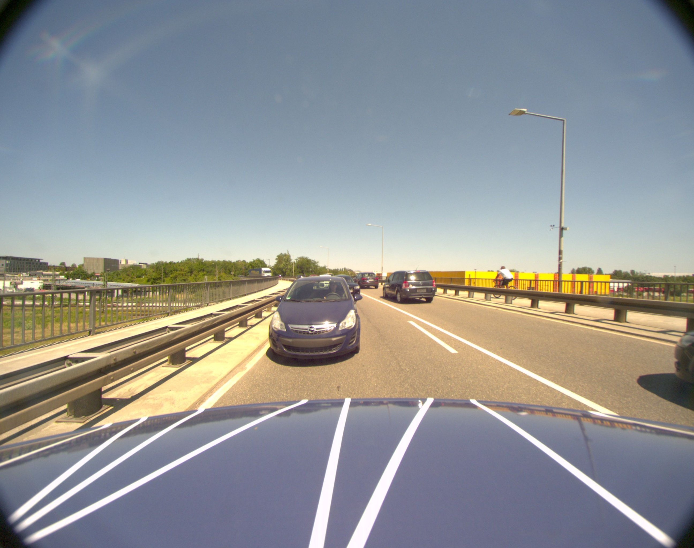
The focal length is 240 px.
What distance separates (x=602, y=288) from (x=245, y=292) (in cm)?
1654

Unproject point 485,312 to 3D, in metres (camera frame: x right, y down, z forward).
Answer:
(5.41, 1.42, 9.62)

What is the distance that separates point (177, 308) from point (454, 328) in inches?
344

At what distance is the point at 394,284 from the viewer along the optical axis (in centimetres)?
1271

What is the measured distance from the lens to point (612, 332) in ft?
19.9

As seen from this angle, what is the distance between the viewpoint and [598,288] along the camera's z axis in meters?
9.48

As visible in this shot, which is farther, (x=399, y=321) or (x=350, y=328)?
(x=399, y=321)

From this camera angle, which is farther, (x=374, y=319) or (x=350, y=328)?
(x=374, y=319)

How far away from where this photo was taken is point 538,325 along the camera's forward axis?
7239 millimetres

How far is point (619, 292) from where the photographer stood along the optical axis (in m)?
8.75

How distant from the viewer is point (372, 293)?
1962 centimetres

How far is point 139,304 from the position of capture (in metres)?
6.51

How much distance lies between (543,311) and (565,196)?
591cm

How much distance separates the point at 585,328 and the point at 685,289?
3565 millimetres

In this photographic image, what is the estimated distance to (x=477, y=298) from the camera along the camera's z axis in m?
13.8

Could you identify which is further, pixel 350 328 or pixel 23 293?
pixel 23 293

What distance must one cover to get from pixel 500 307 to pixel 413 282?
3.71 m

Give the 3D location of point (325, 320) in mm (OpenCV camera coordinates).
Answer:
(-402, 763, 4265)

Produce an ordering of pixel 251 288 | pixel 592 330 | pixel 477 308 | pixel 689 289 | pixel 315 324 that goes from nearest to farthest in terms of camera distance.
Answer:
pixel 315 324, pixel 592 330, pixel 689 289, pixel 477 308, pixel 251 288

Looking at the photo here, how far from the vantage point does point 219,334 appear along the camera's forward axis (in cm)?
452

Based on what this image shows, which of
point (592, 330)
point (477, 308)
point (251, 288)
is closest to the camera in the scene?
point (592, 330)

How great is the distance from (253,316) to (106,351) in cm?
277

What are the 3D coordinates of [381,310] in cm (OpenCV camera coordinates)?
(146, 149, 1079)
